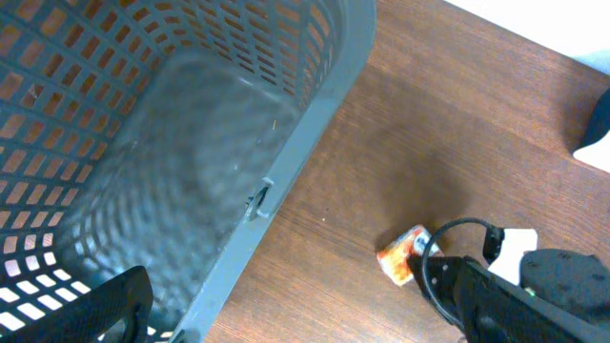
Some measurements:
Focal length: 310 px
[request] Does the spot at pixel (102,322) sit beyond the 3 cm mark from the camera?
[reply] Yep.
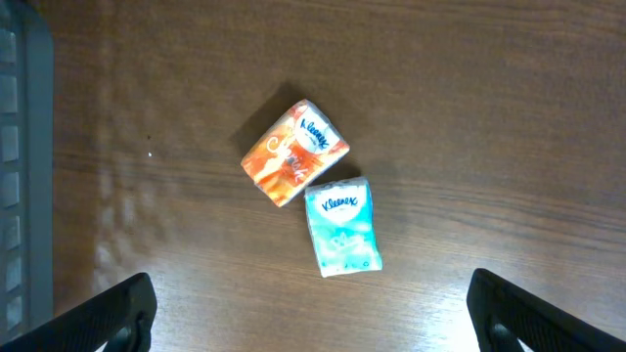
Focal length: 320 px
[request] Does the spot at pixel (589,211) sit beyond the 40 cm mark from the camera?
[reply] Nope.
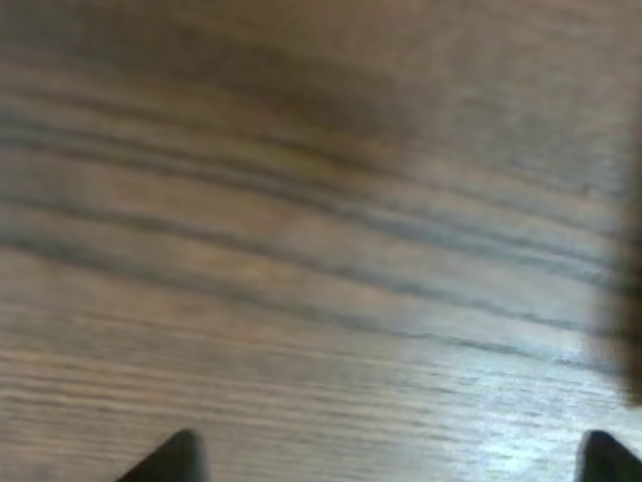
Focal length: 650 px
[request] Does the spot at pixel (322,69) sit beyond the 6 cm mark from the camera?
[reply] Yep.
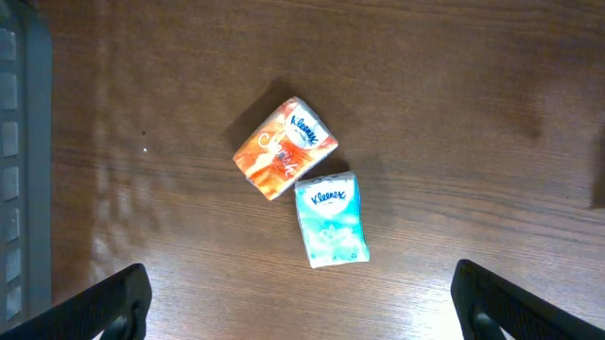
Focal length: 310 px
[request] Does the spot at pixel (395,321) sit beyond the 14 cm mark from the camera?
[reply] Yep.
